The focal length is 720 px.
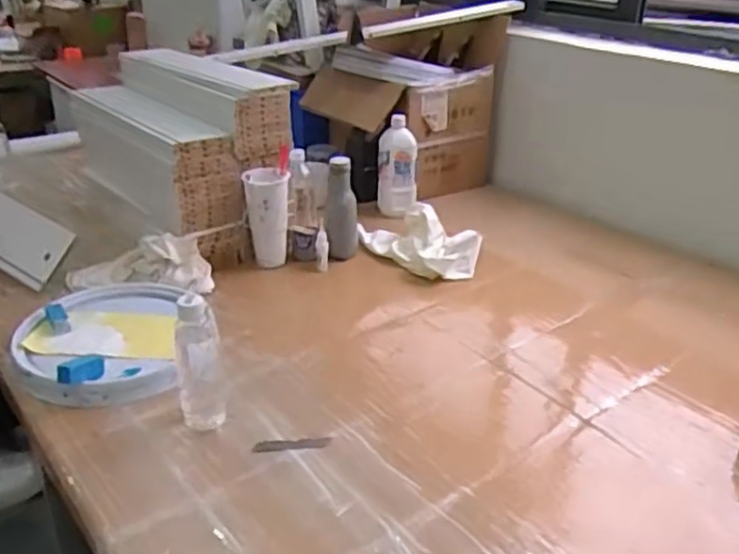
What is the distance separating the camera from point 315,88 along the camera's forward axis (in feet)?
6.104

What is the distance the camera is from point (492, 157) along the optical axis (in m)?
1.828

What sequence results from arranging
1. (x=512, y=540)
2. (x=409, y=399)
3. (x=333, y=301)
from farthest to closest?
(x=333, y=301) → (x=409, y=399) → (x=512, y=540)

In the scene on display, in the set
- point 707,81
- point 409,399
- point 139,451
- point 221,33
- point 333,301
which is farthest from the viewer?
point 221,33

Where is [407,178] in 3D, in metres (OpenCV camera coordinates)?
(0.086, -0.222, 1.616)

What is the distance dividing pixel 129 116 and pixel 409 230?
2.420 feet

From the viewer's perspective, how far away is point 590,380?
109.0 cm

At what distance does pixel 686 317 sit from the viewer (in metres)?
1.252

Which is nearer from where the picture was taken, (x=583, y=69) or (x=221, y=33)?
(x=583, y=69)

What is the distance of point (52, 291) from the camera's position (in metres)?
1.347

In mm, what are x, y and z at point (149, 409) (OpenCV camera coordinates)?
(-308, 185, 1006)

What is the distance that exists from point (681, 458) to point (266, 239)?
2.685 feet

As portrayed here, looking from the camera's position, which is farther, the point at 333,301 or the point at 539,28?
the point at 539,28

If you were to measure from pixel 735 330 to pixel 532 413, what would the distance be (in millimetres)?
439

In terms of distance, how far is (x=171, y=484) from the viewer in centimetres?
88.3

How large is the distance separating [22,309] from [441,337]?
725 mm

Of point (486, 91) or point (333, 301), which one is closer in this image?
point (333, 301)

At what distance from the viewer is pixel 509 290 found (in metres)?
1.349

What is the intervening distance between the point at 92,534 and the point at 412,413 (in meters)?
0.435

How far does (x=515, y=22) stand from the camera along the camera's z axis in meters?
1.765

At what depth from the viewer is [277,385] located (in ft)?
3.446

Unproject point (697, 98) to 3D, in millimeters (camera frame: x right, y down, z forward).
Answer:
(696, -379, 1521)

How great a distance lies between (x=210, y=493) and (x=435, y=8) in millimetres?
1577
